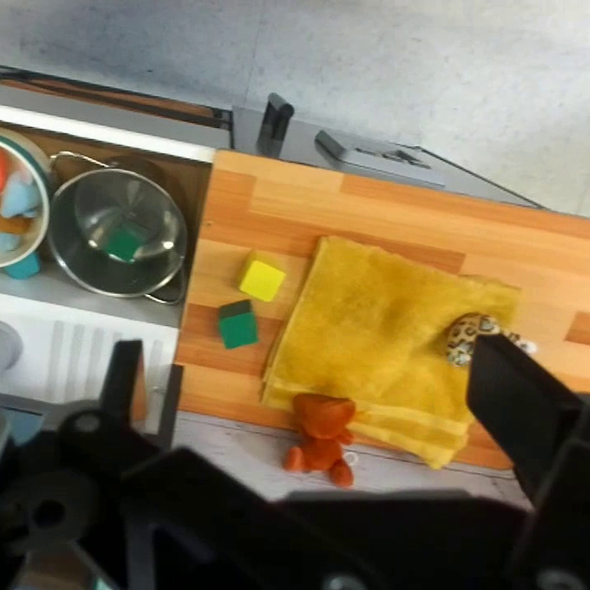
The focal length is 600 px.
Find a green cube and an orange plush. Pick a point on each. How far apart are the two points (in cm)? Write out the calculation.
Green cube: at (238, 325), depth ≈ 52.6 cm
Orange plush: at (324, 419), depth ≈ 52.0 cm
Difference in the image plane ≈ 11.0 cm
Depth difference = 52.6 - 52.0 = 0.6 cm
Straight-line distance = √(difference in the image plane² + depth difference²) = √(11.0² + 0.6²) = 11.0 cm
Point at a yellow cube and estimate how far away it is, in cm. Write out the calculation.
Position in the image: (263, 280)
Edges: (254, 299), (271, 257)
Size in the image = √((271 - 254)² + (299 - 257)²) = 45 px
True size ≈ 3.9 cm
Depth = focal length × true size / size in the image = 600 × 3.9 / 45 = 52.0 cm
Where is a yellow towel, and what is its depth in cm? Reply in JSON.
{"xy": [383, 343], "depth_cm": 52.5}
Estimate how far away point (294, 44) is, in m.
1.017
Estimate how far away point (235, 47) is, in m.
1.022
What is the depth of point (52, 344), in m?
0.555
